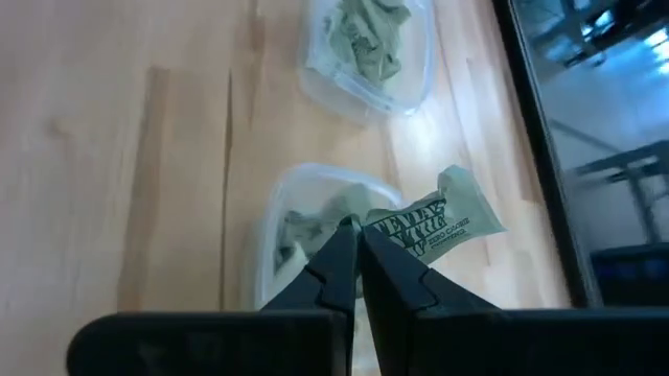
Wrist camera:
ok so point (456, 222) and point (477, 102), which one is further away from the camera in this shot point (477, 102)
ok so point (193, 119) and point (45, 301), which one is further away from the camera in this shot point (193, 119)
ok so point (621, 104) and point (178, 167), which one is further away from the camera in this shot point (621, 104)
